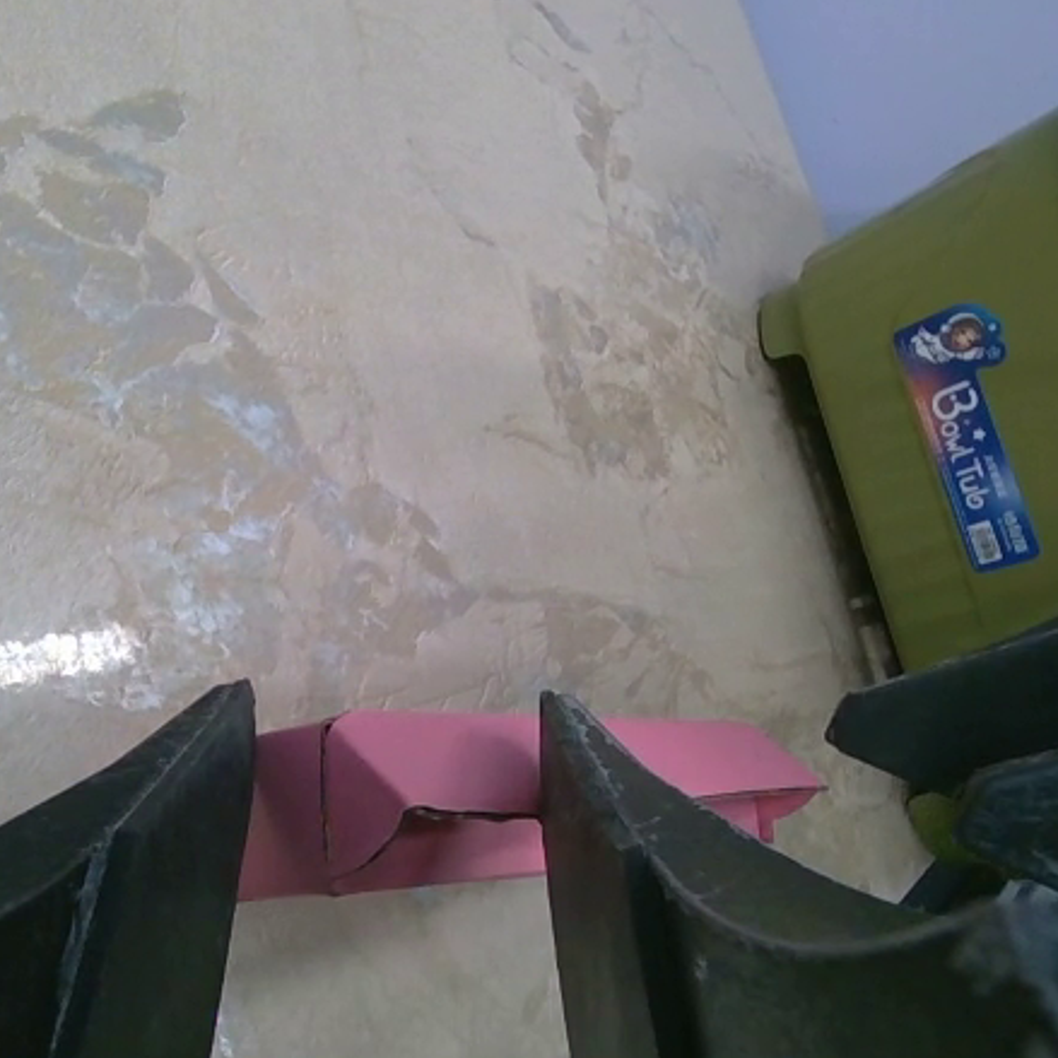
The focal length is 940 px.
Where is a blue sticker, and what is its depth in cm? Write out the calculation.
Location: (943, 350)
Edge pixels: (939, 313), (1025, 559)
Size in pixels = sqrt((1025 - 939)^2 + (559 - 313)^2) = 261 px
Real size: about 11.9 cm
Distance from the camera = focal length * real size / size in pixels = 940 * 11.9 / 261 = 42.9 cm
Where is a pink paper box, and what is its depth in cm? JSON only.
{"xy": [374, 801], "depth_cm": 13.7}
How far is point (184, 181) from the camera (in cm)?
25.6
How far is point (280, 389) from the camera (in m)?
0.26
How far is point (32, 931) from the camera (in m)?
0.07
